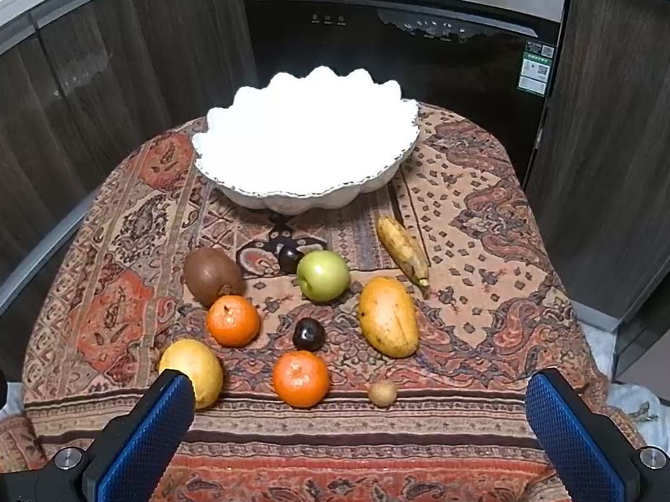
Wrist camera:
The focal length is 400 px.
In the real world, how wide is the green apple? Approximately 4.9 centimetres.
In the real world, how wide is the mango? Approximately 4.9 centimetres.
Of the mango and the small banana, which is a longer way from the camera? The small banana is more distant.
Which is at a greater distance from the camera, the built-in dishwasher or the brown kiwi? The built-in dishwasher is more distant.
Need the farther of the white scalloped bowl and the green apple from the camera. That's the white scalloped bowl.
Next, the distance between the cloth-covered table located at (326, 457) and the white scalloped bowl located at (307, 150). 39.3 centimetres
